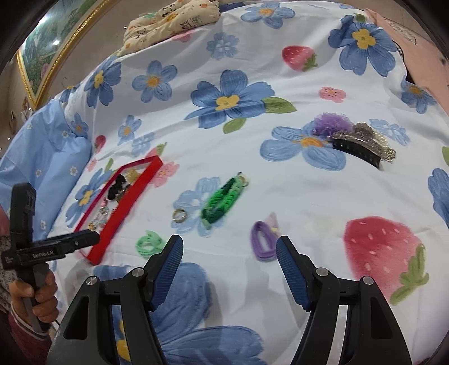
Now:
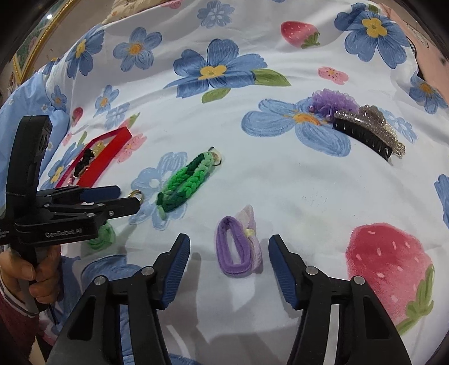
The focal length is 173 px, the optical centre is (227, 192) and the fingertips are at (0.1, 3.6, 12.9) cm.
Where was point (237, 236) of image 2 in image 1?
[267, 233]
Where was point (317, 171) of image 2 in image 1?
[320, 184]
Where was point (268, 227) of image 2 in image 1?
[287, 225]
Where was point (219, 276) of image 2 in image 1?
[256, 262]
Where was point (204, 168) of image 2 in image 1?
[236, 188]
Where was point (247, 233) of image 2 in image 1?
[273, 230]
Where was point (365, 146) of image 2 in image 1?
[358, 159]
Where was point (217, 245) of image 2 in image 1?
[252, 241]
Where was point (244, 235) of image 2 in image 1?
[271, 232]
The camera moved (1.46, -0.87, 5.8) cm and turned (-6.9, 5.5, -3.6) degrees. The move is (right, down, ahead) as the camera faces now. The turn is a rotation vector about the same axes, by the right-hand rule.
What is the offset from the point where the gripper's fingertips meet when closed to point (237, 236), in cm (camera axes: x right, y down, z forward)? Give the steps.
In image 1: (267, 233)
Lens distortion: small
Corrected for the turn = (267, 233) rotated by (6.9, -5.5, 3.6) degrees = (247, 213)
Parallax in y = 213 − 236 = -23 px
Pixels from centre = 213 − 192 = 21 px
Depth = (focal length × move down − pixels from centre × move ahead) ÷ parallax = (173 × (-0.87) − 21 × 5.8) ÷ (-23) = (-150.51 − 121.8) ÷ (-23) = -272.31 ÷ (-23) = 11.8 cm
Right of the camera = (x − centre x) × depth ÷ focal length = (237 − 227) × 11.8 ÷ 173 = 0.7 cm
Down from the camera = (y − centre y) × depth ÷ focal length = (236 − 192) × 11.8 ÷ 173 = 3.0 cm
Offset = (right, down, depth) − fingertips = (0.7, 3.0, 11.8) − (0.1, 3.6, 12.9) = (0.6, -0.6, -1.1) cm
Would closing now pinch that exact spot? yes
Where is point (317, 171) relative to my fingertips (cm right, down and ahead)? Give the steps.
In image 1: (320, 184)
Lens distortion: too large to triangulate
Estimated depth ≈ 14.8 cm
Right of the camera ≈ 8.5 cm
Down from the camera ≈ -2.0 cm
Offset = (right, down, depth) − fingertips = (8.5, -2.0, 14.8) − (0.1, 3.6, 12.9) = (8.4, -5.6, 1.9) cm
Would closing now pinch that exact spot? no
